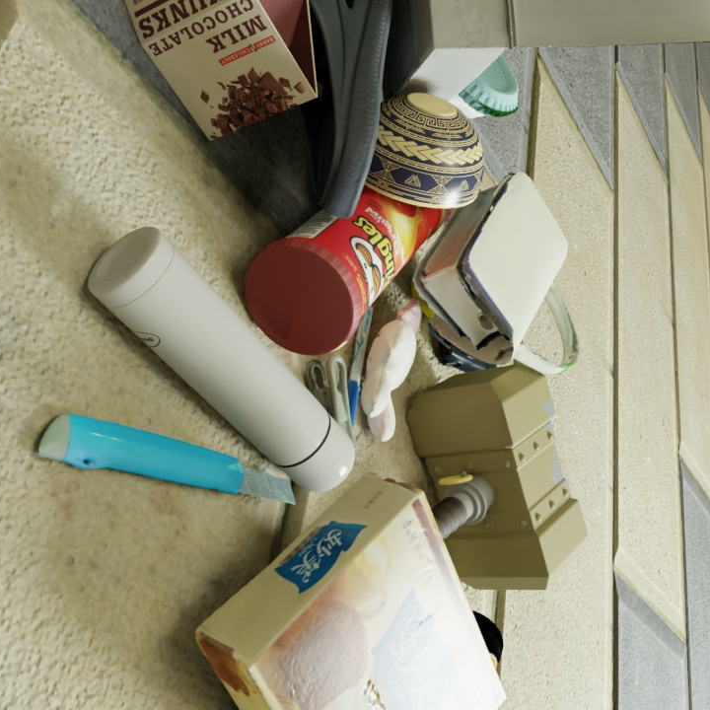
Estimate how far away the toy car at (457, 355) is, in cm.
90.9
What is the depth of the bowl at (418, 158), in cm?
71.6
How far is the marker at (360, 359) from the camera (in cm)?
73.9
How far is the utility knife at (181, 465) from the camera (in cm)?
55.2
